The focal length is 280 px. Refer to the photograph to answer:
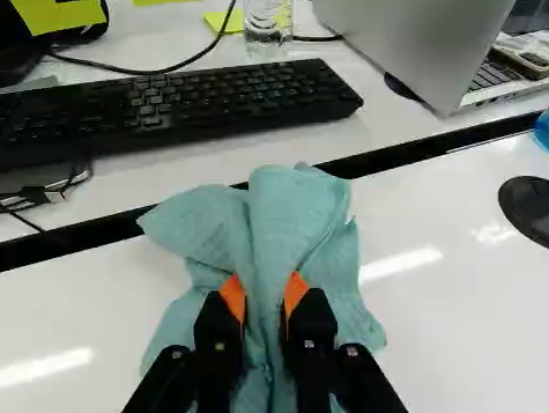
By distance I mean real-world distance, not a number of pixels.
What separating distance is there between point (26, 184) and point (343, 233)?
0.939 feet

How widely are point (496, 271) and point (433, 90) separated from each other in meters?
0.212

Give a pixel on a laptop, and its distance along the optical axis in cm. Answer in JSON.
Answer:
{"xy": [423, 16], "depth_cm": 31.4}

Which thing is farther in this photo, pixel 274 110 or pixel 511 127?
pixel 511 127

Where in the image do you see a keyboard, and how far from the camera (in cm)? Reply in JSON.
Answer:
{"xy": [149, 103], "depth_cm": 29.6}

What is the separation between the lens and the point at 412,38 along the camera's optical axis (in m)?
0.336

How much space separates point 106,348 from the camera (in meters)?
0.178

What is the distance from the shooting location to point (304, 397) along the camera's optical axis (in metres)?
0.097

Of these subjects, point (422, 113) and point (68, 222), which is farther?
point (422, 113)

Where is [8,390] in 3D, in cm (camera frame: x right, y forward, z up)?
(-17.4, 15.8, -12.0)

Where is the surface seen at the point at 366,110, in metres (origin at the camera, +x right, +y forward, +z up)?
(0.110, 0.347, 0.114)

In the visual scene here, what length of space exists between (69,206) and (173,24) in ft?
1.263

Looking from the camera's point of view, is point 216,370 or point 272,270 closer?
point 216,370

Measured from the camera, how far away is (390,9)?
1.155 feet

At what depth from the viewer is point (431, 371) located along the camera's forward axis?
176mm

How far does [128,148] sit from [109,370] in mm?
216

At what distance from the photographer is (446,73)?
311mm

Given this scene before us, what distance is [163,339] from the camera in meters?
0.155

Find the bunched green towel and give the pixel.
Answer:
(266, 214)

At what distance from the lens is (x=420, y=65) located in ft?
1.107

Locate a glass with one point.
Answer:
(268, 5)
